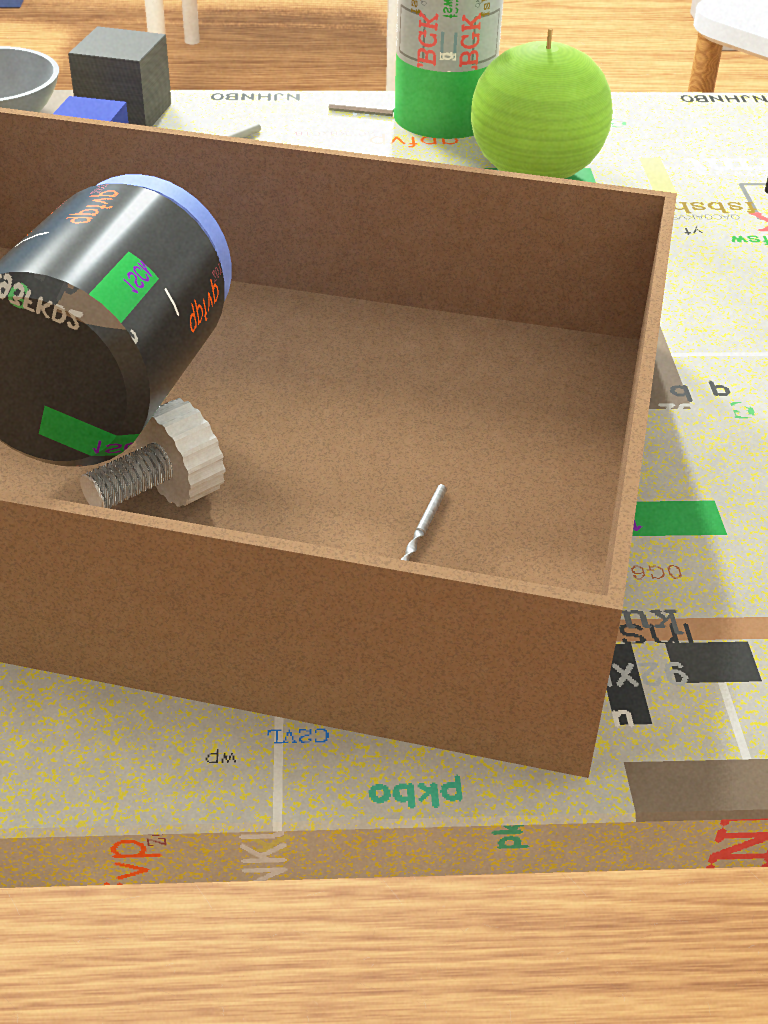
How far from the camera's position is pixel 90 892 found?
107.5 centimetres

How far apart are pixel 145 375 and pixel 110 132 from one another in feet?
0.680

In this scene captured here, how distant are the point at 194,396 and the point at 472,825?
0.791 feet

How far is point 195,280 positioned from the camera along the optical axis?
482mm

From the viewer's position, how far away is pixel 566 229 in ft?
1.894

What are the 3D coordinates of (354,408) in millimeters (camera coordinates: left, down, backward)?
(13, -44, -558)

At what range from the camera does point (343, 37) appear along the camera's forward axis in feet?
8.213

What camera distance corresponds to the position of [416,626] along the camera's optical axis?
390 millimetres

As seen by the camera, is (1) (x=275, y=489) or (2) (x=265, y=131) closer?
(1) (x=275, y=489)

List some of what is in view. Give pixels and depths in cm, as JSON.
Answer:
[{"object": "cube", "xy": [124, 71], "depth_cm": 74.1}, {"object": "bolt", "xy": [162, 461], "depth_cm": 49.1}]

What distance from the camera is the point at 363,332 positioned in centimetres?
60.3

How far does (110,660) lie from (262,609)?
65 millimetres

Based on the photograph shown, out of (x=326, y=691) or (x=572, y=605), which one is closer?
(x=572, y=605)

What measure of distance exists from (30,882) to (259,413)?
220 mm

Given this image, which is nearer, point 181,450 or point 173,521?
point 173,521

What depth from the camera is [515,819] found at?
40.4 cm

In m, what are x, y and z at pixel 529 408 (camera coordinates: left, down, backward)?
(-0.062, -0.044, -0.561)

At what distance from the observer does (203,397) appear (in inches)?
22.09
